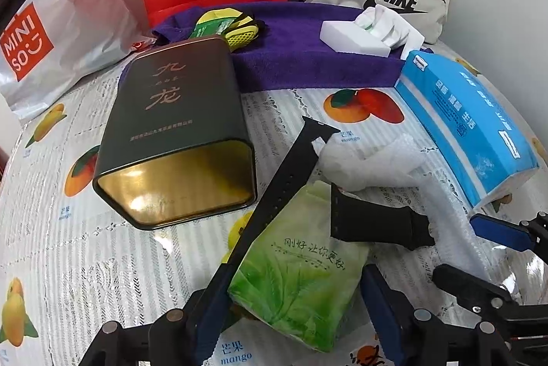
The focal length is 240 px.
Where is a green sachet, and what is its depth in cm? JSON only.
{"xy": [296, 277], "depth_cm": 10.3}
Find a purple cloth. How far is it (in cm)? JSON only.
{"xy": [290, 55], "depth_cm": 17.5}
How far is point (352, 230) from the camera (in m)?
0.112
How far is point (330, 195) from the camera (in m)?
0.123
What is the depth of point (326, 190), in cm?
12.7
